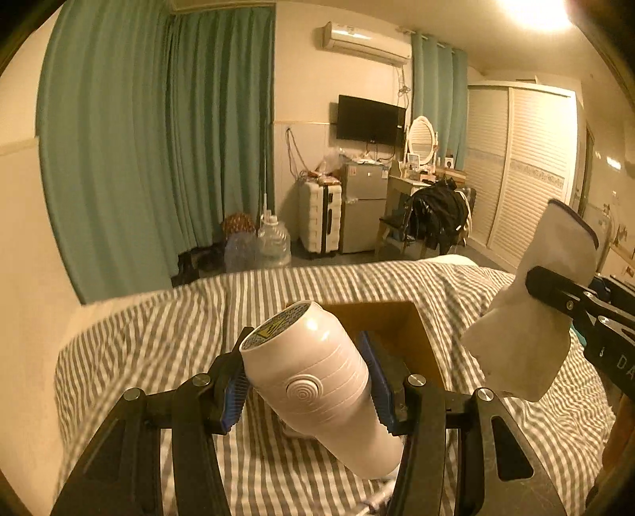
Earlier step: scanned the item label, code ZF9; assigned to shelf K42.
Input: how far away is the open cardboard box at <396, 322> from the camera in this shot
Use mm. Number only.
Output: 423
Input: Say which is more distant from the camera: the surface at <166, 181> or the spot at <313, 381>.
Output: surface at <166, 181>
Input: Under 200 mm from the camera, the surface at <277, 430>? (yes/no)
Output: No.
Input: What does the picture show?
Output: A gripper holds a white, rounded plastic object above a bed with a checked cover, with an open cardboard box behind it.
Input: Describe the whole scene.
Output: A bedroom has green curtains, a wall-mounted TV, an air conditioner, a small fridge and a white louvred wardrobe. In front, a black gripper holds a white plastic object over a checked bedspread where an open cardboard box sits. A second gripper on the right holds a pale, whitish object.
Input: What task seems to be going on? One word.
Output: Packing
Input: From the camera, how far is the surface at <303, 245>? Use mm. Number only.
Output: 2215
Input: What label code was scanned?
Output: Code ZF9
